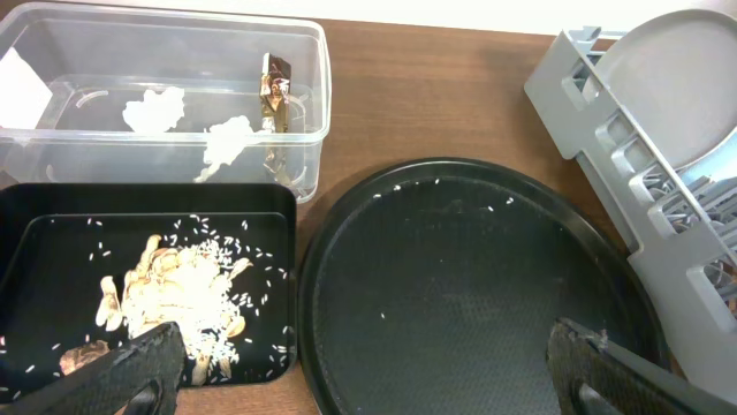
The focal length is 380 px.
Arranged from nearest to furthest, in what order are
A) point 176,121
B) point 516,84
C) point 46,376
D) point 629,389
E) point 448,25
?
1. point 629,389
2. point 46,376
3. point 176,121
4. point 516,84
5. point 448,25

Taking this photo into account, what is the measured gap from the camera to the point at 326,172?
0.447 meters

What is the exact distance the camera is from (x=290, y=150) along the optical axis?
1.153 ft

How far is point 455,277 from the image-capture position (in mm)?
391

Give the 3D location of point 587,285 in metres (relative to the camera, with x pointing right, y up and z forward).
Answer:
(0.242, -0.085, 0.411)

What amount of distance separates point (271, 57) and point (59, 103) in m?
0.256

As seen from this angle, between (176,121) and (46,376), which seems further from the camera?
(176,121)

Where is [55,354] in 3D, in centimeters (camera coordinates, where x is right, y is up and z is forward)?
(-25.2, -11.7, 29.8)

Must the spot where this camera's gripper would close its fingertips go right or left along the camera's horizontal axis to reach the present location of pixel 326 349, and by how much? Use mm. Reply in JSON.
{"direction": "left", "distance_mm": 37}

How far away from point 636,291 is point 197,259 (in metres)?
0.454

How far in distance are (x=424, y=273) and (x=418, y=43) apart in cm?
41.8

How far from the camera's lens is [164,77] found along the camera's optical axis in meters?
0.478

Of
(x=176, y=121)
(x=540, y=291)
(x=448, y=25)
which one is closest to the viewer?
(x=540, y=291)

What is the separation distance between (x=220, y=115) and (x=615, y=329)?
511 mm

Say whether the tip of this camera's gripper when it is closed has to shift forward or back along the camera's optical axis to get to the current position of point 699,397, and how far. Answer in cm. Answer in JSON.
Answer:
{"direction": "back", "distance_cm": 3.7}

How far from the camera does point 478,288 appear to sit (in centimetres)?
38.8

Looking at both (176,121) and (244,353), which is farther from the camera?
(176,121)

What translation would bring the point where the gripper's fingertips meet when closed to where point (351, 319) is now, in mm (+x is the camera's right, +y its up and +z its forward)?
(-15, -71, 256)

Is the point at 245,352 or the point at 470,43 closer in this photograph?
the point at 245,352

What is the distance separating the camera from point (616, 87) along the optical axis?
0.496 meters

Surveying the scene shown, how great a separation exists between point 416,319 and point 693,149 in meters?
0.361

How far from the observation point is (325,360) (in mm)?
328

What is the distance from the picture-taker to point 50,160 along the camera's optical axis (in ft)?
1.108

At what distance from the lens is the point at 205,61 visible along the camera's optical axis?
1.526 ft

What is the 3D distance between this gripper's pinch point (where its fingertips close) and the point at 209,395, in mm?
268

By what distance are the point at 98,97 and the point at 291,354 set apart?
39.5cm

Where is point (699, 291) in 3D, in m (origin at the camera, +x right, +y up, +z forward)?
(0.318, -0.079, 0.355)
